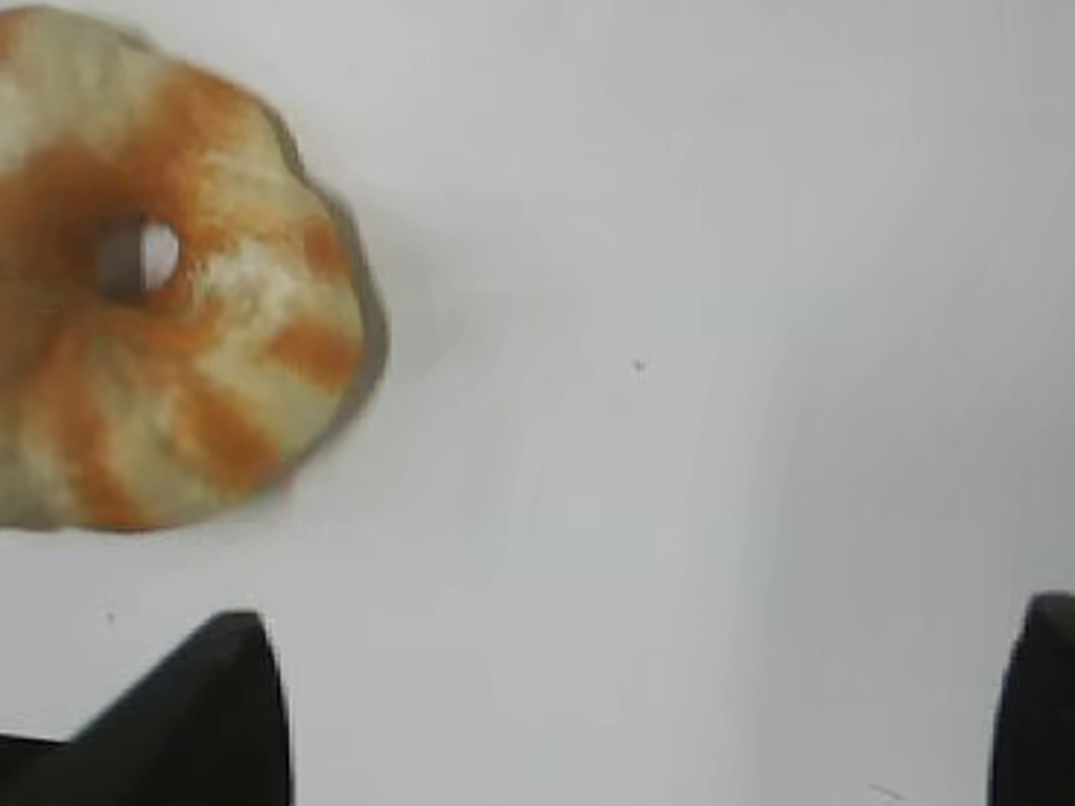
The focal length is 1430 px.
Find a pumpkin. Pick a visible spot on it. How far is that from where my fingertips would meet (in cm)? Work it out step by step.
Where the fingertips would meet: at (647, 723), depth: about 12.1 cm
Pumpkin: at (77, 273), depth: about 28.4 cm
Forward = object depth - fingertip depth = 28.4 - 12.1 = 16.3 cm
Right of the fingertips: about -11.4 cm
Down from the fingertips: about -5.5 cm
Straight-line distance = sqrt(forward^2 + right^2 + down^2) = sqrt(16.3^2 + (-11.4)^2 + (-5.5)^2) = 20.6 cm
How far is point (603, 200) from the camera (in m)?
0.299
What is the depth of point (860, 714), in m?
0.319
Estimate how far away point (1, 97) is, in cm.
27.0
